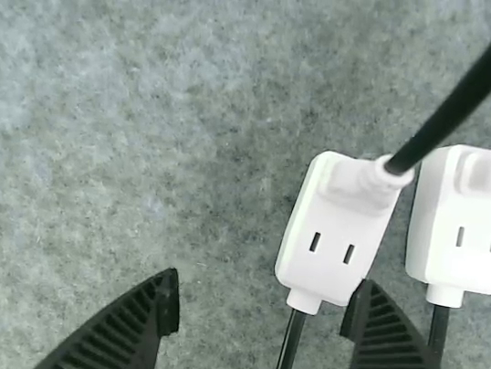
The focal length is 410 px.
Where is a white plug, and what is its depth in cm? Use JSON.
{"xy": [360, 181], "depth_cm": 11.8}
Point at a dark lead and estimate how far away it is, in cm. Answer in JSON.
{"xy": [451, 100], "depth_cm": 7.3}
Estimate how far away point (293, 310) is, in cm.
16.1
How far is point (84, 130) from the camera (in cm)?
15.9
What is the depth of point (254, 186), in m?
0.16
